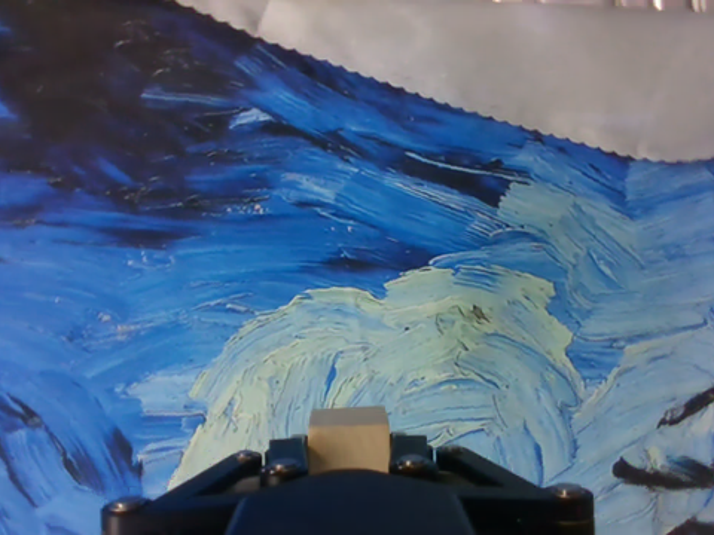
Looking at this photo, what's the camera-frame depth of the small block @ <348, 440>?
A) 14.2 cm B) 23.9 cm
A)

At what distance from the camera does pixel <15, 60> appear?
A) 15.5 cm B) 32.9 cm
B)

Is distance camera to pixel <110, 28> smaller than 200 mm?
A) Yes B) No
B)

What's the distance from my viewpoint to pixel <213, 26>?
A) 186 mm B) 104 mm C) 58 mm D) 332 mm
D)

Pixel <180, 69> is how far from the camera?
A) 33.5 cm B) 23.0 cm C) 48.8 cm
A)

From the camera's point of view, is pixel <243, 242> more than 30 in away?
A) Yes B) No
B)

